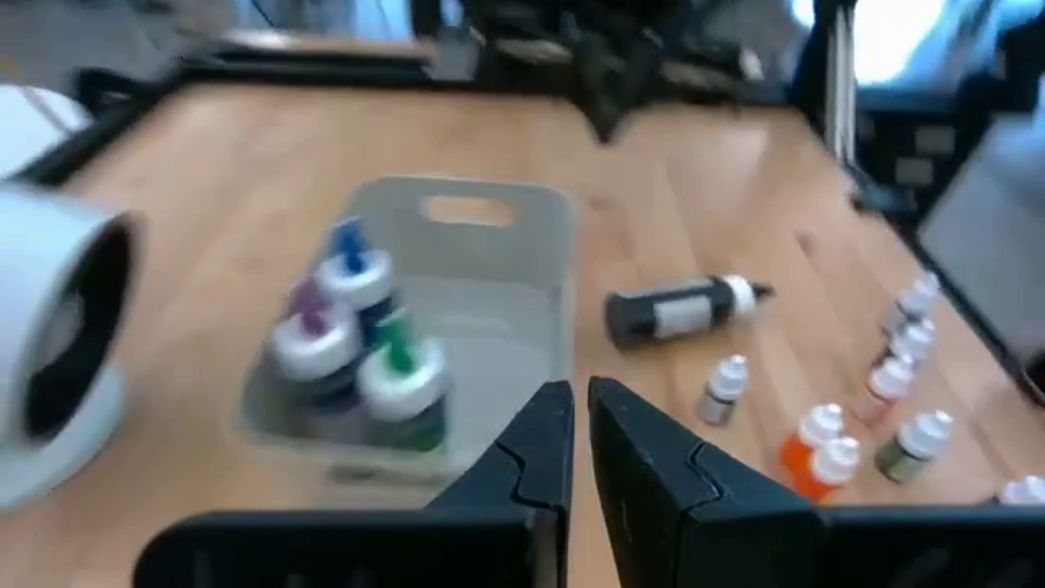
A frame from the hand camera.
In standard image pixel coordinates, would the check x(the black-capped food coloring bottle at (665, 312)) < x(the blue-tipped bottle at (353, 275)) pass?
no
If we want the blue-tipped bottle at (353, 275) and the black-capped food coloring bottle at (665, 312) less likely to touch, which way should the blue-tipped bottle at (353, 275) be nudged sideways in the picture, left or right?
left
